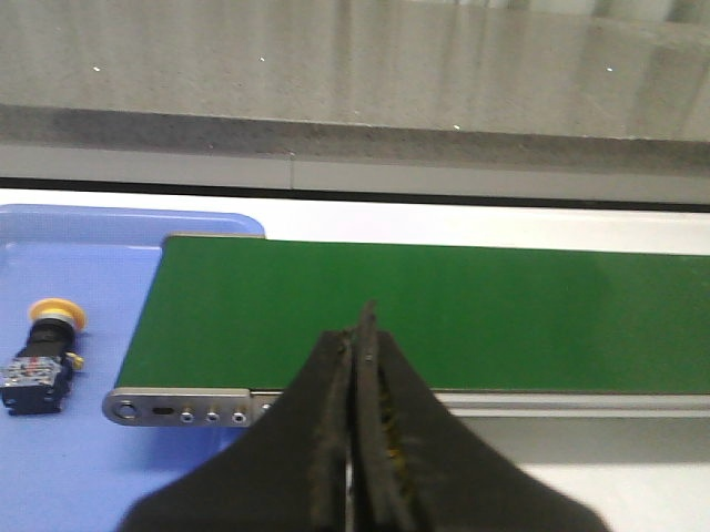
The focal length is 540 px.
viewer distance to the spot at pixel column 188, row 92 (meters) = 0.598
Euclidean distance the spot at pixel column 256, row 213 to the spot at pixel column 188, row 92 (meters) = 0.152
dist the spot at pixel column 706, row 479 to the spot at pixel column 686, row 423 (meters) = 0.048
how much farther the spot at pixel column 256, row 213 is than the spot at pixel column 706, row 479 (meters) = 0.226
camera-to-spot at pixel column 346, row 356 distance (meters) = 0.108
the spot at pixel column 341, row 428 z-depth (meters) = 0.081
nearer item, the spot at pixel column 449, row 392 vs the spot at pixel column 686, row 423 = spot at pixel column 449, row 392
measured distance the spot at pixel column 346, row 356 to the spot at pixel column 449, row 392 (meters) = 0.238
